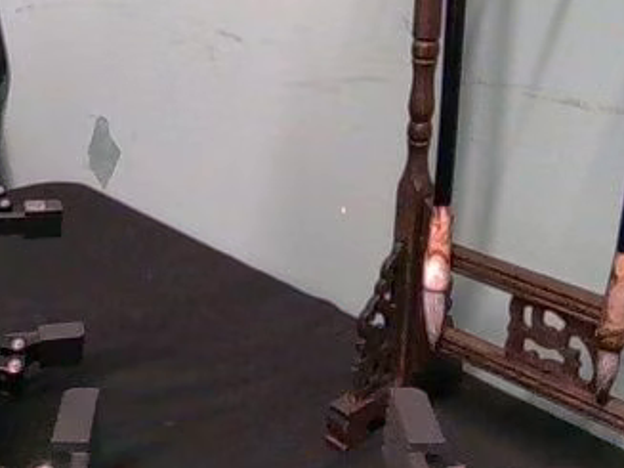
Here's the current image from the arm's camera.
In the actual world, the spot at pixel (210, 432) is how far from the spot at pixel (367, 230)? 17.5 cm
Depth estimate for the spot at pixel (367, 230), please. 51.4 cm
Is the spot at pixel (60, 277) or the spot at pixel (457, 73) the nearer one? the spot at pixel (457, 73)
